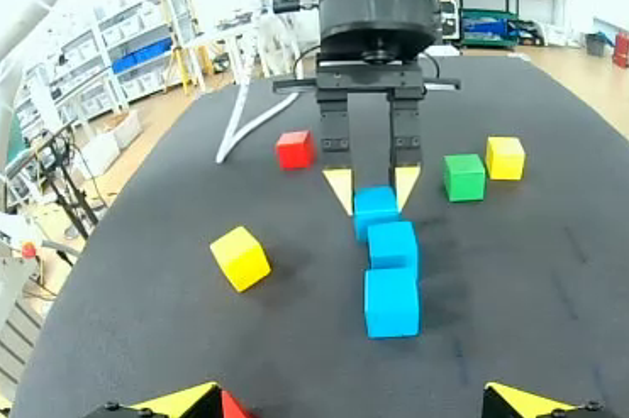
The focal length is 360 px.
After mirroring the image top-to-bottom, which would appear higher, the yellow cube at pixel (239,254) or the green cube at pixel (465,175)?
The yellow cube.

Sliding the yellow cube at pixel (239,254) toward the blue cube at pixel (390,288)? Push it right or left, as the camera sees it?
Right.

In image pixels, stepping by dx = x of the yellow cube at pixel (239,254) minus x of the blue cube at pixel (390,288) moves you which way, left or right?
Left.

